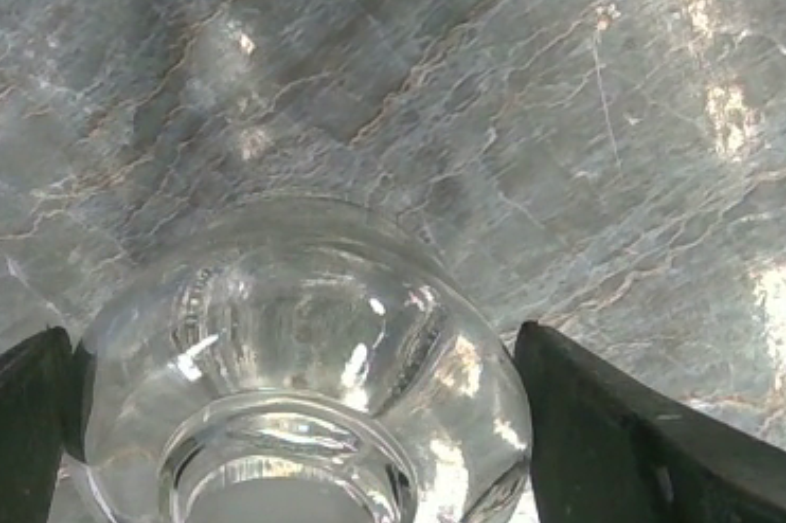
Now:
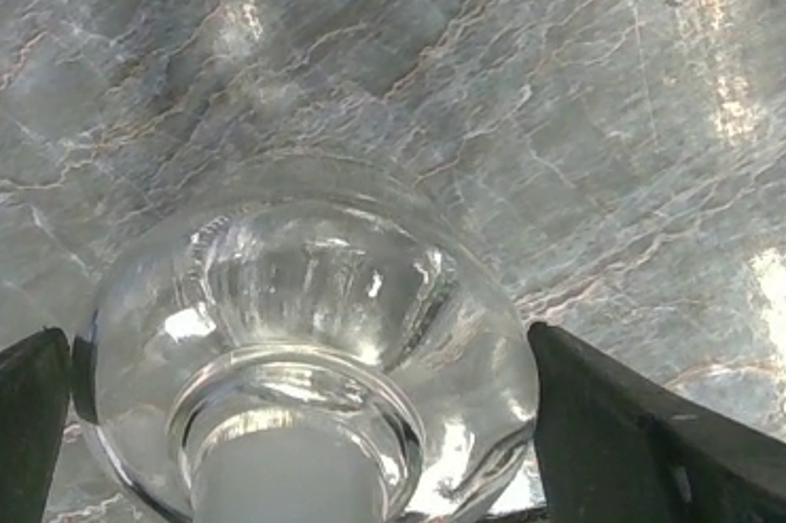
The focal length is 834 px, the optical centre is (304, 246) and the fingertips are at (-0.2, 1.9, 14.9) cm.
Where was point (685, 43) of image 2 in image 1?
[646, 84]
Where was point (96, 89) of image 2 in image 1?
[65, 141]
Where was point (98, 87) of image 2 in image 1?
[67, 139]
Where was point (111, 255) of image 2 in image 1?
[87, 302]
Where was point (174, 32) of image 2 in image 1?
[140, 84]
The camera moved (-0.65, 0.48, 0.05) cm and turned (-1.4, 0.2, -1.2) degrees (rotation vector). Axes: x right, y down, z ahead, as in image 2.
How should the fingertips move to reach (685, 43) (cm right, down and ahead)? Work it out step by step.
Same point in image 1: (646, 84)
Lens distortion: small
Corrected for the turn = (646, 84) rotated by (1.4, -0.2, 1.2) degrees = (648, 70)
Disparity in x = 648 − 685 = -37 px
Pixels from centre = 648 − 304 = 344 px
Depth = (focal length × move right − pixels from centre × move ahead) ÷ disparity = (834 × (-0.65) − 344 × 0.05) ÷ (-37) = (-542.1 − 17.2) ÷ (-37) = -559.3 ÷ (-37) = 15.1 cm
Right of the camera = (x − centre x) × depth ÷ focal length = (685 − 304) × 15.1 ÷ 834 = 6.9 cm
Down from the camera = (y − centre y) × depth ÷ focal length = (43 − 246) × 15.1 ÷ 834 = -3.7 cm
Offset = (right, down, depth) − fingertips = (6.9, -3.7, 15.1) − (-0.2, 1.9, 14.9) = (7.1, -5.6, 0.2) cm
Would the fingertips close on that exact spot? no
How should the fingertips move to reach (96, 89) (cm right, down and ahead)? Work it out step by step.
Same point in image 1: (65, 141)
Lens distortion: small
Corrected for the turn = (65, 141) rotated by (1.4, -0.2, 1.2) degrees = (63, 115)
Disparity in x = 63 − 96 = -33 px
Pixels from centre = 63 − 304 = -241 px
Depth = (focal length × move right − pixels from centre × move ahead) ÷ disparity = (834 × (-0.65) − (-241) × 0.05) ÷ (-33) = (-542.1 − (-12.05)) ÷ (-33) = -530.05 ÷ (-33) = 16.1 cm
Right of the camera = (x − centre x) × depth ÷ focal length = (96 − 304) × 16.1 ÷ 834 = -4.0 cm
Down from the camera = (y − centre y) × depth ÷ focal length = (89 − 246) × 16.1 ÷ 834 = -3.0 cm
Offset = (right, down, depth) − fingertips = (-4.0, -3.0, 16.1) − (-0.2, 1.9, 14.9) = (-3.8, -4.9, 1.2) cm
Would the fingertips close on that exact spot? no
